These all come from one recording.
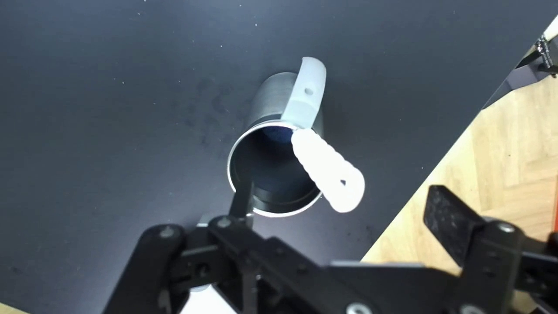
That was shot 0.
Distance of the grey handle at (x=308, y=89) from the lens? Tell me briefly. 25.7 cm, roughly.
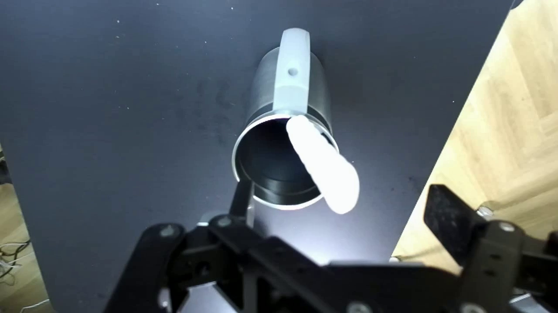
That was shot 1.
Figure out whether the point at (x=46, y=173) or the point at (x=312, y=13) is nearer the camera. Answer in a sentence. The point at (x=312, y=13) is closer.
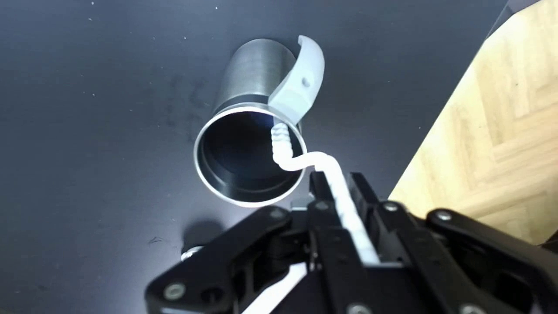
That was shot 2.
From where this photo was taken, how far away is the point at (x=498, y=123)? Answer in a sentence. It's about 129.0 cm away.
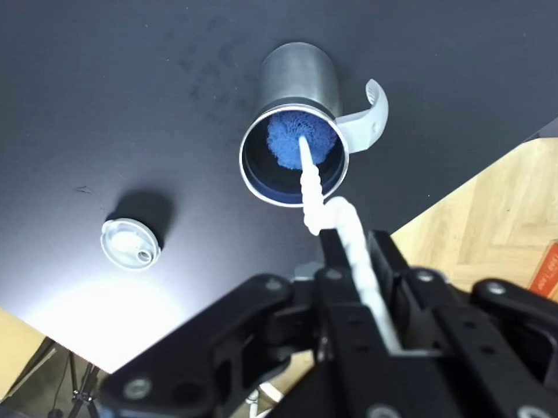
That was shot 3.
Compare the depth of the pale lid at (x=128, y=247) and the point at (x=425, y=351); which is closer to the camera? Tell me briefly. Going with the point at (x=425, y=351).
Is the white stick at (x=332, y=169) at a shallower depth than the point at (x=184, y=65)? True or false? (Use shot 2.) true
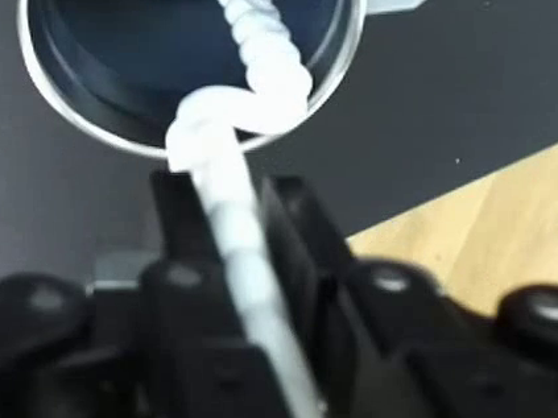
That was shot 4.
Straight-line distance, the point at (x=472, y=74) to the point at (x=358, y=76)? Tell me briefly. About 5.6 cm apart.
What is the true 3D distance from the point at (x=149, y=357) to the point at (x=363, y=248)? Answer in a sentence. That's roughly 142.5 cm.
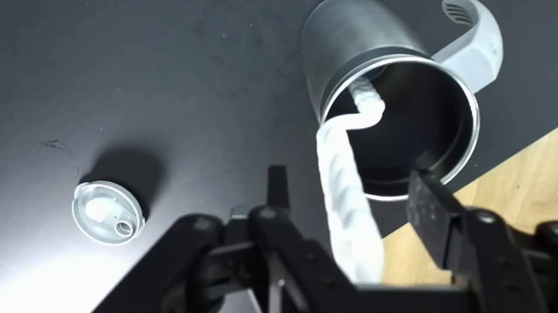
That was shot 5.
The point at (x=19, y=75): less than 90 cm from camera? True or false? true
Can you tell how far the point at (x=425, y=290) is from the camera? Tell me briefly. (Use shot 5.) 9.7 cm or so.
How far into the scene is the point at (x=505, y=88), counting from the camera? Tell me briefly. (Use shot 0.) 114.2 cm from the camera.
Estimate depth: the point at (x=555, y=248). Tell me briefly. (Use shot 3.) About 148.5 cm.
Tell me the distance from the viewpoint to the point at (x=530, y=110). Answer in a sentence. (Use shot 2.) The camera is 126.1 cm from the point at (x=530, y=110).
